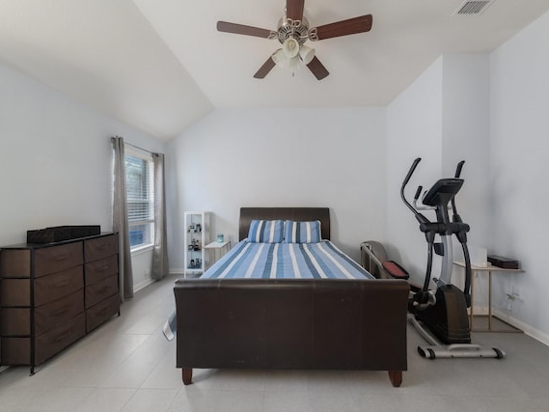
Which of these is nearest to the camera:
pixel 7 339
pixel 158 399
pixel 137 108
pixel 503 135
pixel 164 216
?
pixel 158 399

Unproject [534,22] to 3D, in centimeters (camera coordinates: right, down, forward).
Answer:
(242, -170, 198)

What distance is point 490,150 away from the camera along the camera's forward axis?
93.7 inches

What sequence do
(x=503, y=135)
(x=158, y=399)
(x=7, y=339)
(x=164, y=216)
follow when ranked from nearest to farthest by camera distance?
(x=158, y=399)
(x=7, y=339)
(x=503, y=135)
(x=164, y=216)

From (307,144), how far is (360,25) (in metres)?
2.17

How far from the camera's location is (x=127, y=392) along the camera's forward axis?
5.12 ft

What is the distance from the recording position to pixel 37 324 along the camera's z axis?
1.78 m

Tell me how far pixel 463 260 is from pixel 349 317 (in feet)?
5.96

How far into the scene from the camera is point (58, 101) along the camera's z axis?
2.30 metres

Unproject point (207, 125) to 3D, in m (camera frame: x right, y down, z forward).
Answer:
(-1.13, -1.38, 3.89)

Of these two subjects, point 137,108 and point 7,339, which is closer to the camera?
point 7,339

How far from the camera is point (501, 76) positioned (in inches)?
89.5

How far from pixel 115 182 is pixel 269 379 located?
2.82 metres

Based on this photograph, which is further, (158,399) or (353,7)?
(353,7)

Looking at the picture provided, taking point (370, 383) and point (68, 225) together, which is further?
point (68, 225)

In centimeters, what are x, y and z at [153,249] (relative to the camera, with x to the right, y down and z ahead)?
(-195, 71, 373)

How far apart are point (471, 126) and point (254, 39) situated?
2.50 metres

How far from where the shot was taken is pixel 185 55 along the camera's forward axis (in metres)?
2.48

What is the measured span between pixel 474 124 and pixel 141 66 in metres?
3.64

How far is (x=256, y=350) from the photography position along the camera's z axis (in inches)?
60.6

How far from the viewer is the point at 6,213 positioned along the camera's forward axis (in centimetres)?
188

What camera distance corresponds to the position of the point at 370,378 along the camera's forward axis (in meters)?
1.59

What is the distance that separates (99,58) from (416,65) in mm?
3324
